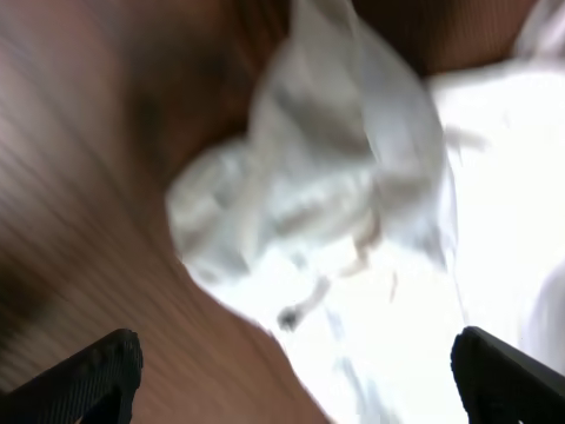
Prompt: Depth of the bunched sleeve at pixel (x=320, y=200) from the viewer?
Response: 17.3 centimeters.

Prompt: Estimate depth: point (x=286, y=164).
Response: 15.8 centimeters.

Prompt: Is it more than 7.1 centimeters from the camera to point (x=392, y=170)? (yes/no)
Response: Yes.

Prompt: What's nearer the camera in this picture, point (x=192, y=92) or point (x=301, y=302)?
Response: Point (x=192, y=92).

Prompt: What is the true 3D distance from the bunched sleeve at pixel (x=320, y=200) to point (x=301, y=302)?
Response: 6.1 centimeters.

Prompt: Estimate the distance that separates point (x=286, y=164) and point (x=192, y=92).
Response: 5.0 centimeters.

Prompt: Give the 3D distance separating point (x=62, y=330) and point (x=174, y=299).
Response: 5.2 centimeters.

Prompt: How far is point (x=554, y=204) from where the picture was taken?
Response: 26.1 centimeters.

